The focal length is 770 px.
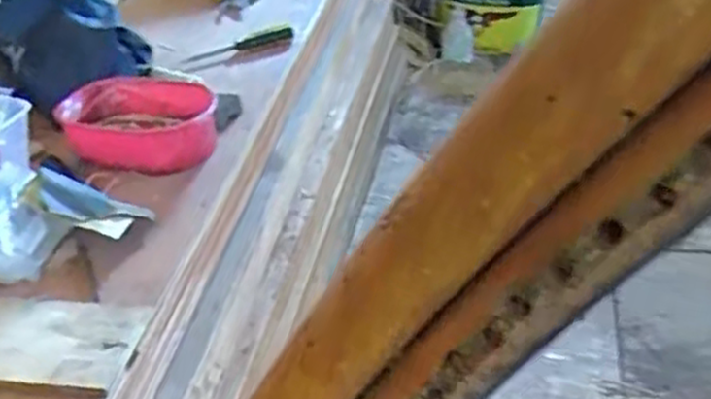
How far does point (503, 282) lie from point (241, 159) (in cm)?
76.1

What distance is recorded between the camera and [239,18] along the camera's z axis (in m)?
1.230

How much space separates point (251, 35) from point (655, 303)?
27.26 inches

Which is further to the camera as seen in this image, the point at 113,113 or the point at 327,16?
the point at 327,16

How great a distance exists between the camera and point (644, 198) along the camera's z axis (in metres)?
0.154

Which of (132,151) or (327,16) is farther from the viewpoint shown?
(327,16)

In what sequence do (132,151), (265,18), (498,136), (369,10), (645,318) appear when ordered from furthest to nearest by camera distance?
(369,10), (265,18), (645,318), (132,151), (498,136)

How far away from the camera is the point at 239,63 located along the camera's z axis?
1.062 meters

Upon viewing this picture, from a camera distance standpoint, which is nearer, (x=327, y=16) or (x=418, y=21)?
(x=327, y=16)

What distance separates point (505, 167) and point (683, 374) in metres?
0.928

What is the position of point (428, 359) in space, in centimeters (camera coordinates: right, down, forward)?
(1.9, 4.1, 19.7)

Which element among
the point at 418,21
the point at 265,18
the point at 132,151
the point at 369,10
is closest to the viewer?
the point at 132,151

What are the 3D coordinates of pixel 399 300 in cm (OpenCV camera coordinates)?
(1.1, 2.5, 19.3)

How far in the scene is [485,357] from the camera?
0.186 m

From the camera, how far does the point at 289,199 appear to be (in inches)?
38.92

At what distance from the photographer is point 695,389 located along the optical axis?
0.954 m

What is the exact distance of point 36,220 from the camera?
71.5 cm

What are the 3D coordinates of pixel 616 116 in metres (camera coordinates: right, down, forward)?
(0.050, -0.016, 0.151)

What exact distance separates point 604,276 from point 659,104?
0.038 metres

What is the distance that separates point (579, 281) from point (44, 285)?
2.107 ft

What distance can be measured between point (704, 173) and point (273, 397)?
0.452 ft

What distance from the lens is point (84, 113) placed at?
93.5 centimetres

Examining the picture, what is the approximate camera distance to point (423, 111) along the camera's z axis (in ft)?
5.098
